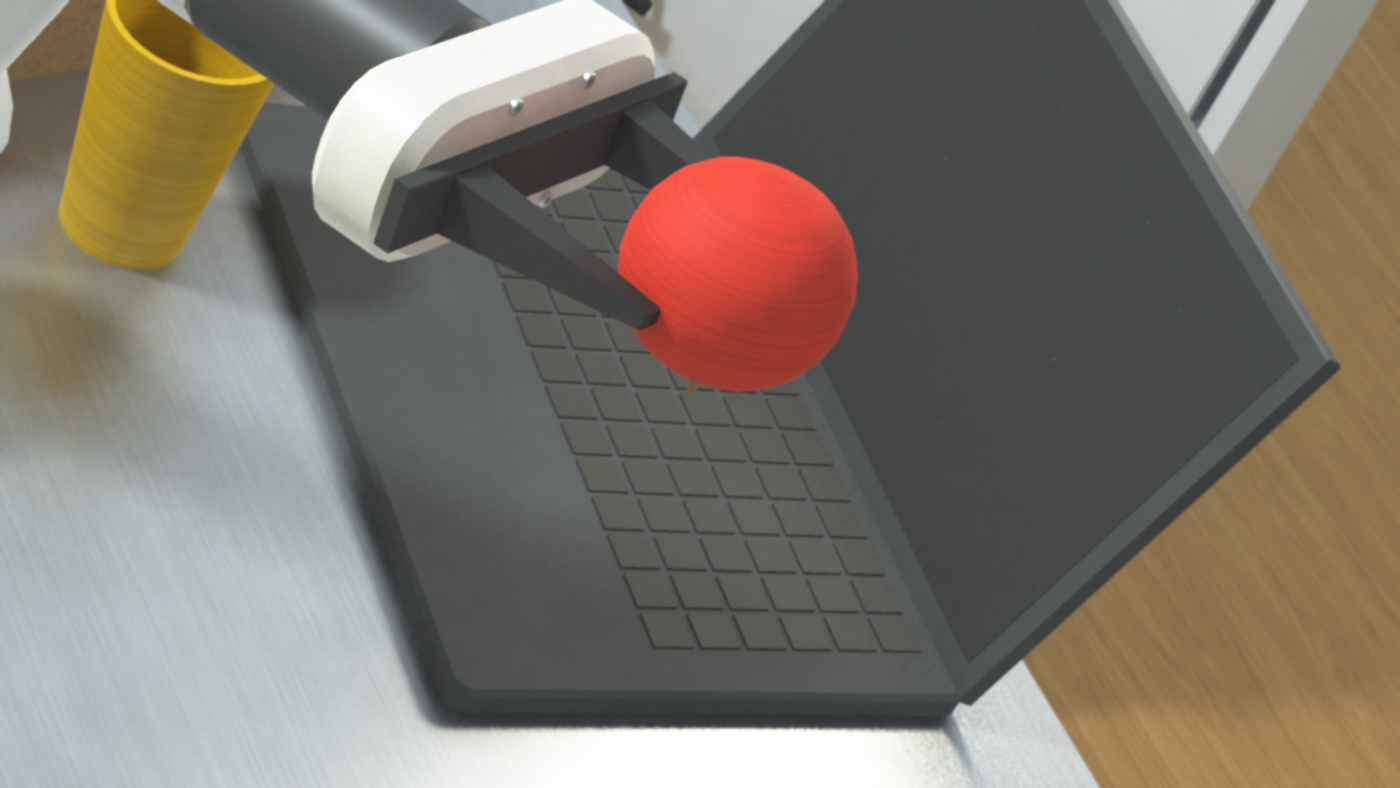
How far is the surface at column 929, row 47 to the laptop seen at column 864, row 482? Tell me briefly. Estimated: 0.18 m.
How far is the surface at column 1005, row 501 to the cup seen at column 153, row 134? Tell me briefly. Estimated: 0.33 m.
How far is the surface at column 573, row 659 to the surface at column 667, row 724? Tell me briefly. Estimated: 0.04 m.
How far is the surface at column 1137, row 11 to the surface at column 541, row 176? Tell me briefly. Estimated: 1.21 m.
